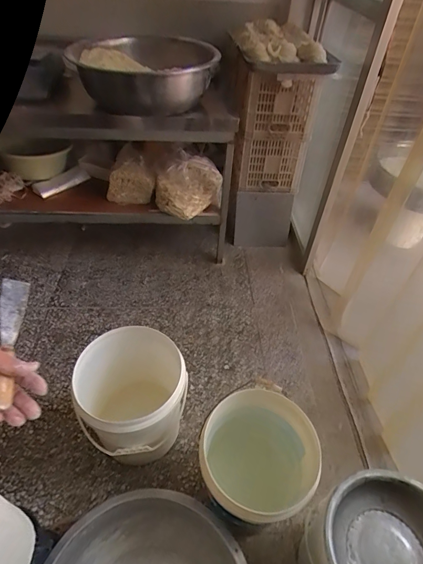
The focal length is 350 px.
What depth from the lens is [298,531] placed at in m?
1.082

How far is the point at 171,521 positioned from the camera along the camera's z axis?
103.8cm

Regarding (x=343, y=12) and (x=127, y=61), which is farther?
(x=343, y=12)

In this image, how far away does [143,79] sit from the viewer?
3.830ft

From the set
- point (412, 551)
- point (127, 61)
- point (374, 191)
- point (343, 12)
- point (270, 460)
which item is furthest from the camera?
point (374, 191)

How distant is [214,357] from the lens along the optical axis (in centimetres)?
148.6

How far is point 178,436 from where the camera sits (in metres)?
1.253

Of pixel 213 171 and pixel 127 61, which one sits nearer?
pixel 127 61

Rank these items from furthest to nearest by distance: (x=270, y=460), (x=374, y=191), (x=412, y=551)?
(x=374, y=191) > (x=270, y=460) > (x=412, y=551)

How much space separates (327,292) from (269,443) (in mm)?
838

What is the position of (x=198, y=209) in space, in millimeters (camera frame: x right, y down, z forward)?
(-59, -331, 1609)

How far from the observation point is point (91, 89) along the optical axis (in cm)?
126.3

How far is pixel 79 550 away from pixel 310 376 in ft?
3.151

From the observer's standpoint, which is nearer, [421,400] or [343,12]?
[421,400]

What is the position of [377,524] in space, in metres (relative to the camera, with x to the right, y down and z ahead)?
(0.395, 0.579, 0.843)

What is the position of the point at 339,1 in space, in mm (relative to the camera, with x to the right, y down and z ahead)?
(578, -1263, 1580)

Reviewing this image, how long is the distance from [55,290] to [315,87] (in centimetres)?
152.0

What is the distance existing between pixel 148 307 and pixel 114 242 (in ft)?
1.772

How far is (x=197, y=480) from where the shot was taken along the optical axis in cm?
115.2

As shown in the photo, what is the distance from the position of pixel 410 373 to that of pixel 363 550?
725mm

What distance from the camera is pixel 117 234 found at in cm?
203.3

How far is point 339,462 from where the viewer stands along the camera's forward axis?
1.214 m

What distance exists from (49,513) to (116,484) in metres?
0.208
